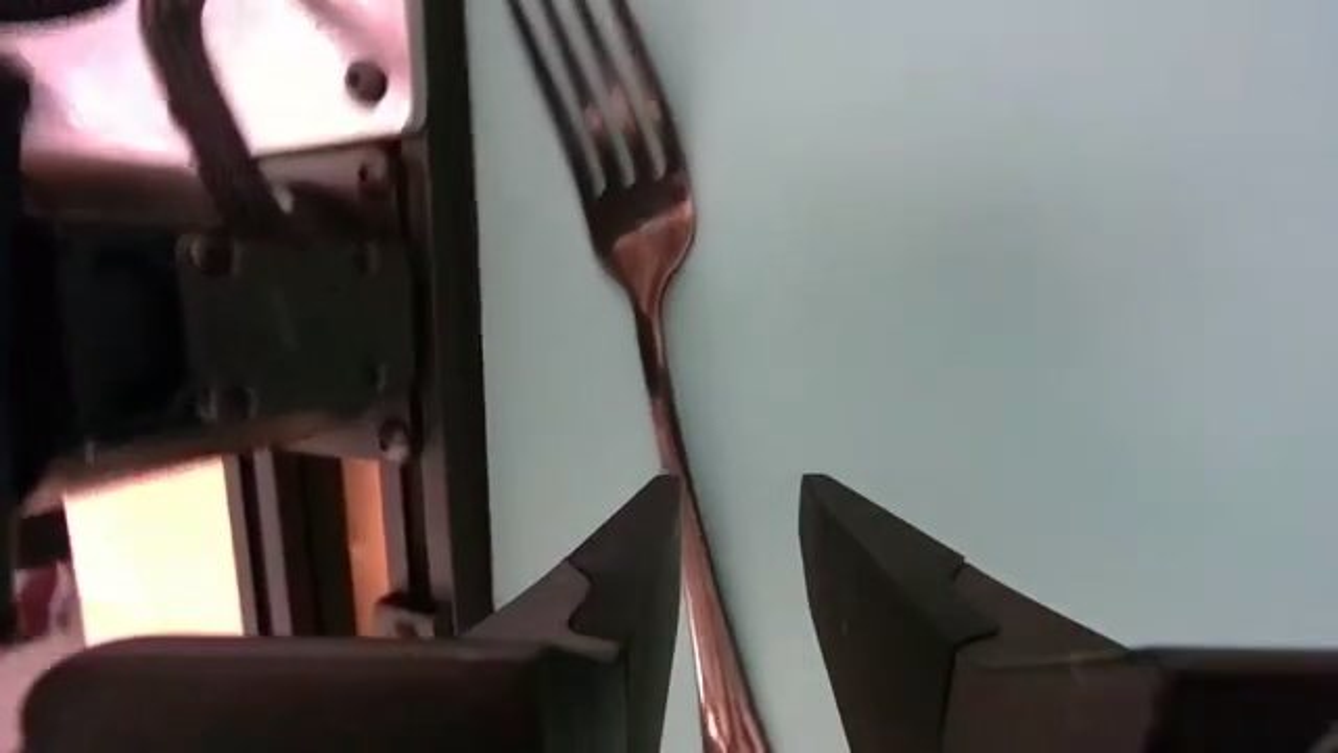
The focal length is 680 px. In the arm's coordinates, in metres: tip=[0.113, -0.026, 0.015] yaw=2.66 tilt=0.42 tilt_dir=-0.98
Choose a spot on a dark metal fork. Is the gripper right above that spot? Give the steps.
Dark metal fork: at (636, 231)
Going straight down, the gripper lands at: (784, 452)
Gap right in the picture ≈ -0.032 m
Gap up in the picture ≈ 0.046 m
Picture right, in the arm's axes = (cos(yaw), sin(yaw)) = (cos(2.66), sin(2.66)) = (-0.886, 0.463)
Picture up, in the arm's axes = (-sin(yaw), cos(yaw)) = (-0.463, -0.886)
Move = gap right × picture right + gap up × picture up = -0.032 × (-0.886, 0.463) + 0.046 × (-0.463, -0.886) = (0.007, -0.056) m
New position = tip + move = (0.113, -0.026) + (0.007, -0.056) = (0.120, -0.082) m
Length of the move = √(0.007² + (-0.056)²) = 0.056 m
Lined up (within 0.02 m)? 0.056 ≥ 0.02, so no
